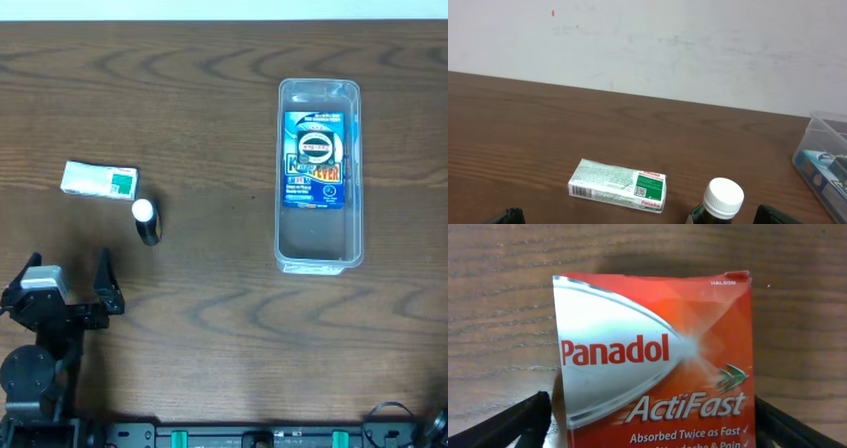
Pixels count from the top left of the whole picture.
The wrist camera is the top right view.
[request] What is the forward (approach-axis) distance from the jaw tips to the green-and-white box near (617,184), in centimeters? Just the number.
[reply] 17.5
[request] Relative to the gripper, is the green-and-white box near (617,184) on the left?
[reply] yes
